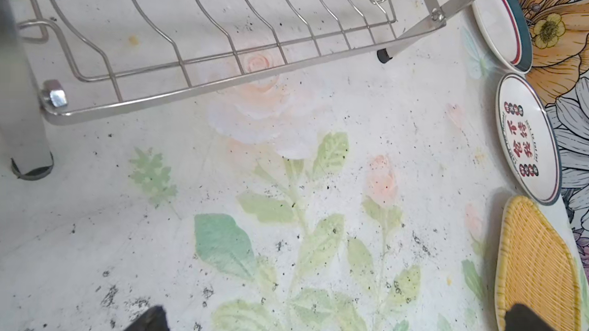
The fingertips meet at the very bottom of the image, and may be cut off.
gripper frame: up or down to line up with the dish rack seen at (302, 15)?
up
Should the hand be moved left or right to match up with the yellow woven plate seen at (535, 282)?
right
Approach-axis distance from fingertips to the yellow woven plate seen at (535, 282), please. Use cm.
~25.1 cm
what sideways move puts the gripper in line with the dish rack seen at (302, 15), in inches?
left: 1.4 in
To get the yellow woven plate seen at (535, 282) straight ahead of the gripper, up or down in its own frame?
down
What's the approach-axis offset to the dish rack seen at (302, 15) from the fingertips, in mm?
~271 mm
